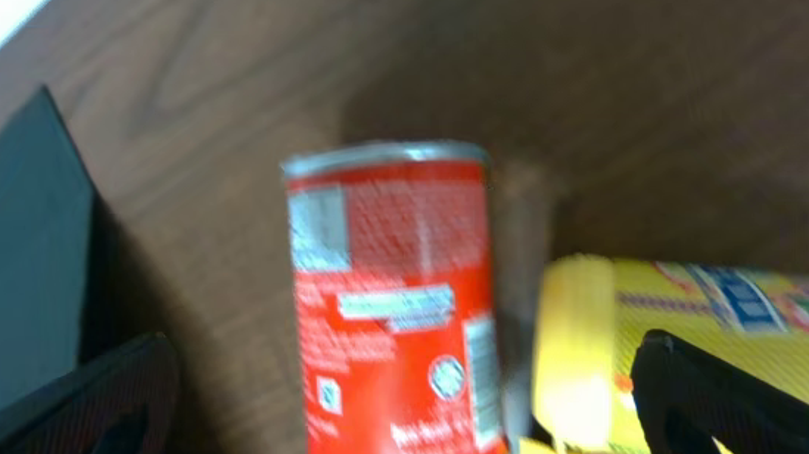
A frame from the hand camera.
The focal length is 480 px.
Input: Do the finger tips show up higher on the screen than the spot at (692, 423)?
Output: Yes.
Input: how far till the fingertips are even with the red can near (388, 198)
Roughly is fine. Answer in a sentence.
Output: Ignoring sideways offset, the red can near (388, 198) is ahead of the fingertips along the tool axis by 2 inches.
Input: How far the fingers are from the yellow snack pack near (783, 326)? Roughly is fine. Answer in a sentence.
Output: The distance separating the yellow snack pack near (783, 326) from the fingertips is 4 inches.
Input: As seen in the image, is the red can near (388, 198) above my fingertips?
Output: Yes.
